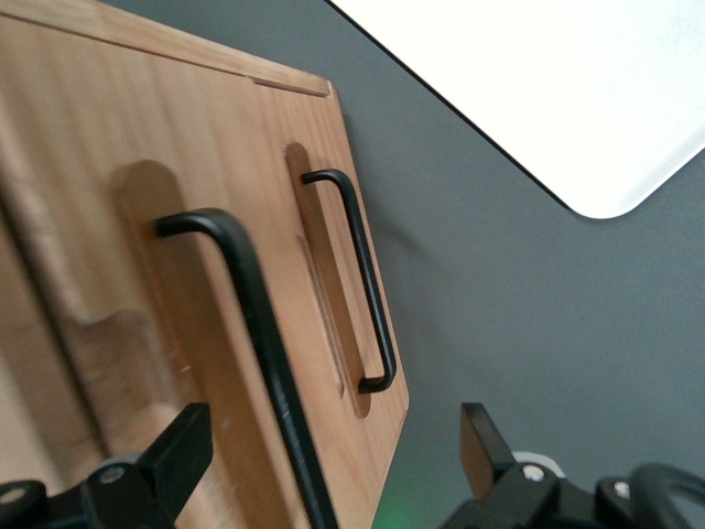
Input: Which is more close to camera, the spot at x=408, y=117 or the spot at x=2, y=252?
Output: spot at x=2, y=252
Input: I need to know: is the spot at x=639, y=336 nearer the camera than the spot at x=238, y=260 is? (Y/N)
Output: N.
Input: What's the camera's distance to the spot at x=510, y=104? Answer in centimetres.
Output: 34.9
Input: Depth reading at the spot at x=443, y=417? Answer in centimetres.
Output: 46.3
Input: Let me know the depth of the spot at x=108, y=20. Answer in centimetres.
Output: 15.6
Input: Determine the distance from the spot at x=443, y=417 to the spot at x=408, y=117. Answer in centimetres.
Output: 31.4
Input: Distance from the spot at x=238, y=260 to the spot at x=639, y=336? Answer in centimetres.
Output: 37.9
